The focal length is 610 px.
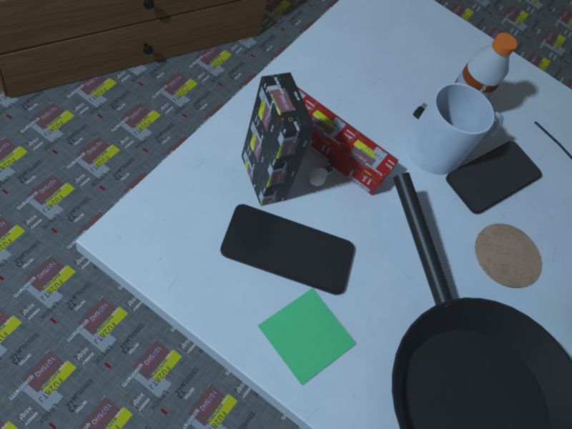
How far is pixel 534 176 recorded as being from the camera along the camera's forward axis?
900 mm

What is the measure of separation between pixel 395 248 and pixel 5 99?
123.0 centimetres

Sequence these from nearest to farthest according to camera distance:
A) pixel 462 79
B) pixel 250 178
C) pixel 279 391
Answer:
1. pixel 279 391
2. pixel 250 178
3. pixel 462 79

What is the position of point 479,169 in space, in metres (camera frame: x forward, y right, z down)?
(0.884, 0.281, -0.065)

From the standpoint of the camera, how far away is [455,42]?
1.018 meters

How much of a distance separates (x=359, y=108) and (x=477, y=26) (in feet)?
4.696

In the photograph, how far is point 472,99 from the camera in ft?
2.765

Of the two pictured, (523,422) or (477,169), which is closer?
(523,422)

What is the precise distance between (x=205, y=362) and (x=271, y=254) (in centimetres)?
70.0

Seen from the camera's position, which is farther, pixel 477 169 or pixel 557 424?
pixel 477 169

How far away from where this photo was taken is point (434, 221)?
83.3 cm

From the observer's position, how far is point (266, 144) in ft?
2.349

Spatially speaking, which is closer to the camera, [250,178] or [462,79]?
[250,178]

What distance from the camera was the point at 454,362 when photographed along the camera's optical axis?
2.410ft

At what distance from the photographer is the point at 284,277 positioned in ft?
2.436

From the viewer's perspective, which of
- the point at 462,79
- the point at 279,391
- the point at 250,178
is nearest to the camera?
the point at 279,391

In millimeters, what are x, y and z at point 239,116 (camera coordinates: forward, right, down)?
(851, -65, -136)

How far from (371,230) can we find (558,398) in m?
0.300

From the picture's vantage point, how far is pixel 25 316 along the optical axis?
4.383 ft

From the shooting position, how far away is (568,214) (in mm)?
889

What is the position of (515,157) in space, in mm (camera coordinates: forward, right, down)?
(910, 343, -85)

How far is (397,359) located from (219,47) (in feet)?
4.482

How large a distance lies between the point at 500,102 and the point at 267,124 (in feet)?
1.511
